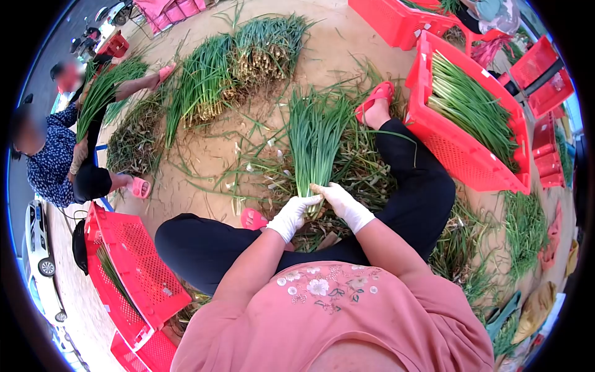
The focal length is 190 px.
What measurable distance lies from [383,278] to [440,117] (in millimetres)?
419

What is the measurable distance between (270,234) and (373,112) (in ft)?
1.831

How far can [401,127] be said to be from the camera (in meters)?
0.520

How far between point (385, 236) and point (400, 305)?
18.3 centimetres

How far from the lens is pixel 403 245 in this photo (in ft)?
1.044

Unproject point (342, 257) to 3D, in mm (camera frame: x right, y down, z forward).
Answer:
(101, 163, 400)

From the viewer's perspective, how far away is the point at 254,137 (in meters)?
0.733

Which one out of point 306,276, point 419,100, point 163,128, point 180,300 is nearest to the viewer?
point 306,276

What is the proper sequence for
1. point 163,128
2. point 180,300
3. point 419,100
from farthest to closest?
point 163,128 → point 180,300 → point 419,100

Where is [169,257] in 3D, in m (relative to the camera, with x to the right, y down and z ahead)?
(-0.306, 0.174, 0.353)

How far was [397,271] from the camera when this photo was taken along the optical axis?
0.294 m

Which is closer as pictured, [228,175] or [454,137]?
[454,137]

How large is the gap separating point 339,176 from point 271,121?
34.8 centimetres

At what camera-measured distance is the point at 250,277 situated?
1.054 feet

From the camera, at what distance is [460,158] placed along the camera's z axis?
47.8 centimetres

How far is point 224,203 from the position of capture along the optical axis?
2.332 feet

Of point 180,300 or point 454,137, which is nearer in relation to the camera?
point 454,137

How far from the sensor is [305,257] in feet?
1.345

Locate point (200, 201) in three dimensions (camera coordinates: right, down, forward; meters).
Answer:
(-0.407, 0.069, 0.716)

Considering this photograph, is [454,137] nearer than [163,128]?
Yes

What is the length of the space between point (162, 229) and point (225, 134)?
491mm

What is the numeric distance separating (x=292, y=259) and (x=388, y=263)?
207 millimetres

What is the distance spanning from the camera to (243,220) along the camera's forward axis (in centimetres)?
67.8
